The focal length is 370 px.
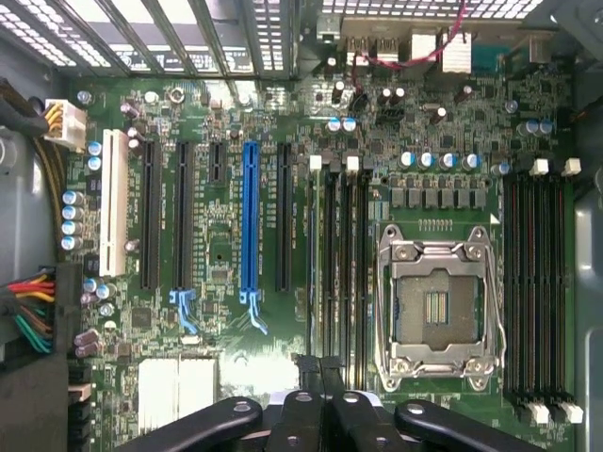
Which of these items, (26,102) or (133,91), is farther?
(133,91)

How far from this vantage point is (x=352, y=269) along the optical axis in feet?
0.752

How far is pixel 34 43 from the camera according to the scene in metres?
0.192

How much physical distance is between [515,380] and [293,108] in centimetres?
22.0

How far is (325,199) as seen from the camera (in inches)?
9.05

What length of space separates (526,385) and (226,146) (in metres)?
0.239

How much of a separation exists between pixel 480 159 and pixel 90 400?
0.282 m

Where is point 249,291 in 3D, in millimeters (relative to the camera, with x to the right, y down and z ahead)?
(-30, 36, 218)

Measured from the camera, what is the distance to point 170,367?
0.219 meters

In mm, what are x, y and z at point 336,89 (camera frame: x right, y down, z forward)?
(22, -85, 223)

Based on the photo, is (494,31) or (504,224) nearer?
(494,31)

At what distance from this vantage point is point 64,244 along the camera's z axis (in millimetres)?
218

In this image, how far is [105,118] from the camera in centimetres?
23.0

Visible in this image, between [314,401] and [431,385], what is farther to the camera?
[431,385]

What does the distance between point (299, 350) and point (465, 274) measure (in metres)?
0.112

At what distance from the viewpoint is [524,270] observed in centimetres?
23.0

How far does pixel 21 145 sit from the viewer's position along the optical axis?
197 millimetres

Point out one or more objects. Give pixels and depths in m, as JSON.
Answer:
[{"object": "CPU socket", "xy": [438, 305], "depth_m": 0.229}]
